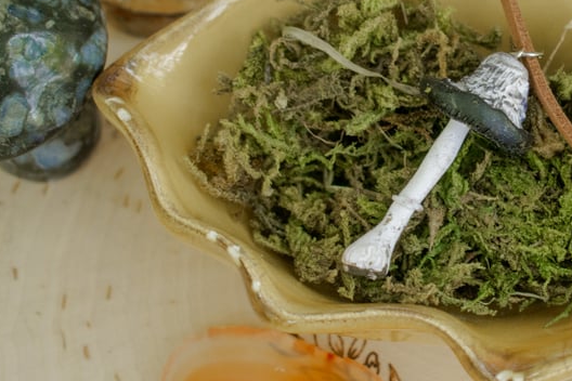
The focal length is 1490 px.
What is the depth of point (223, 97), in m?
0.35
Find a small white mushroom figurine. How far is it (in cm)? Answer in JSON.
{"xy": [467, 114], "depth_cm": 32.0}
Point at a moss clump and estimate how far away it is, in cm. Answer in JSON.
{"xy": [489, 197], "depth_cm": 33.2}
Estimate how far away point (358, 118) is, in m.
0.34
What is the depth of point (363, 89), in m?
0.34
